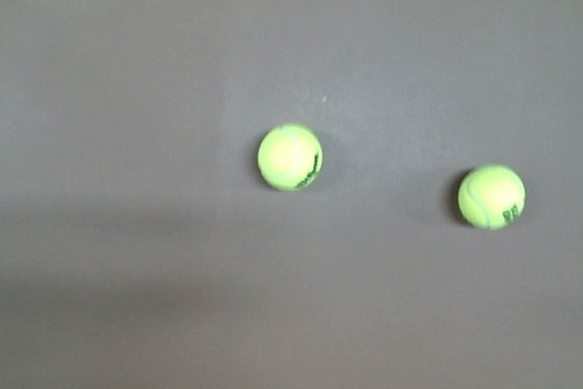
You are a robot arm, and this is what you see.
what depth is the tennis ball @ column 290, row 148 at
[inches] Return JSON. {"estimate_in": 20}
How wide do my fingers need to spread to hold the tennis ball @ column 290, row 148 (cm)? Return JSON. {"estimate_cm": 7}
